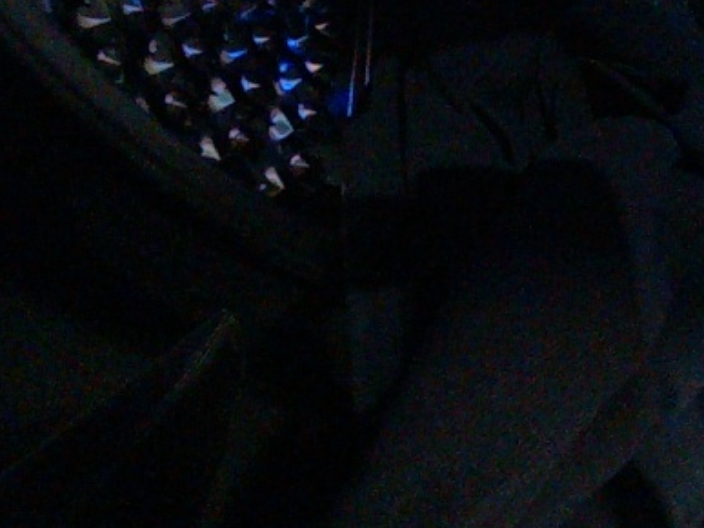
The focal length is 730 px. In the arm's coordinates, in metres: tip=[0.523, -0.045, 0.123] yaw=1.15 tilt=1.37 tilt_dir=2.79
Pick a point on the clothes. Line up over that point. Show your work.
Clothes: at (608, 235)
Going straight down, the gripper lands at: (575, 442)
Offset right in the image ≈ 0.012 m
Offset up in the image ≈ 0.051 m
Image right, in the arm's axes = (cos(yaw), sin(yaw)) = (cos(1.15), sin(1.15)) = (0.408, 0.913)
Image up, in the arm's axes = (-sin(yaw), cos(yaw)) = (-0.913, 0.408)
Move = offset right × image right + offset up × image up = 0.012 × (0.408, 0.913) + 0.051 × (-0.913, 0.408) = (-0.042, 0.032) m
New position = tip + move = (0.523, -0.045) + (-0.042, 0.032) = (0.481, -0.013) m
Distance to move = √((-0.042)² + 0.032²) = 0.053 m
Already lined up (within 0.02 m)? 0.053 ≥ 0.02, so no
